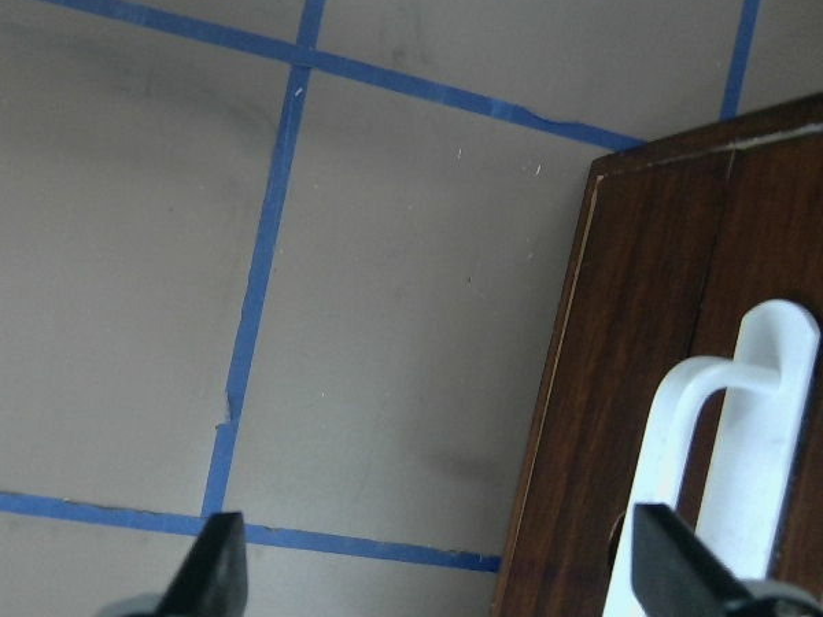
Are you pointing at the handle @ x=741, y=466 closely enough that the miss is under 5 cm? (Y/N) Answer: N
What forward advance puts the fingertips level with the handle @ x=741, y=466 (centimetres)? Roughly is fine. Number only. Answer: 3
